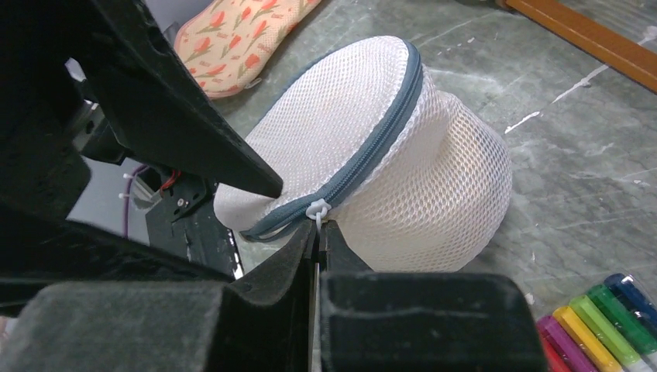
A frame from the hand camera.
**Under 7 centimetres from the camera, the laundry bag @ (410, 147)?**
No.

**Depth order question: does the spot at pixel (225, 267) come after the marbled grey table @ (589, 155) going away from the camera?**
Yes.

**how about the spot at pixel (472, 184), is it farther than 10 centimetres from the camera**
Yes.

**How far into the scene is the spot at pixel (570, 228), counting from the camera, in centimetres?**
24.0 centimetres.

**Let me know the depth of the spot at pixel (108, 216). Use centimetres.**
50.4 centimetres.

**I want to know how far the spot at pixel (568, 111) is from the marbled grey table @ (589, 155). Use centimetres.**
4.0 centimetres.

